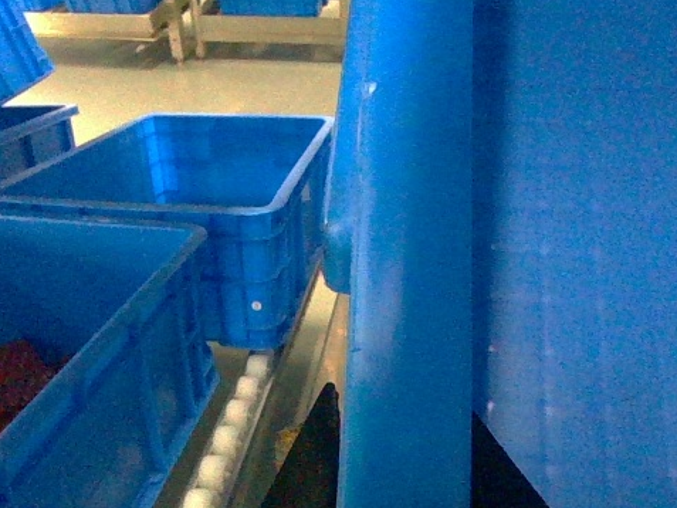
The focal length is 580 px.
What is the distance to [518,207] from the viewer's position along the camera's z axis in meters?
0.249

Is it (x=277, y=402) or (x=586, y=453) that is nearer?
(x=586, y=453)

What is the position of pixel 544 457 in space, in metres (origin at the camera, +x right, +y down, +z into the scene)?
(0.074, 0.074, 0.205)

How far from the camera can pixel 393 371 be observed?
0.069 metres

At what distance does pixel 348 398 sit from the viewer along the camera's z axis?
0.225ft

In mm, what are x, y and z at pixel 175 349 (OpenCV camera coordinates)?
(-137, 81, 475)

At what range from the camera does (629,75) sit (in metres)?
0.267

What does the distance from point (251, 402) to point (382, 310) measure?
51.8cm

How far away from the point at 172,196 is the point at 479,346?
2.828 ft

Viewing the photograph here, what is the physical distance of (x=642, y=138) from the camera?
0.256 m

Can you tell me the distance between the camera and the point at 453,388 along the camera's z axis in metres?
0.069

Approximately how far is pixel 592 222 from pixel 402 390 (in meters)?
0.202

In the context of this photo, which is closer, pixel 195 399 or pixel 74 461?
pixel 74 461

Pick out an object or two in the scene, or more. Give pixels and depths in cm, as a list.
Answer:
- empty blue box [205, 189]: 100.1 cm
- white roller strip [210, 473]: 47.7 cm

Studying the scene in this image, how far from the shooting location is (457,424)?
68mm

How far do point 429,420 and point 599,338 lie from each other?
0.182 m

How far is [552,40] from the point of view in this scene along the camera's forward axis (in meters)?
0.270

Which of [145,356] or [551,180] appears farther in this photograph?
[145,356]
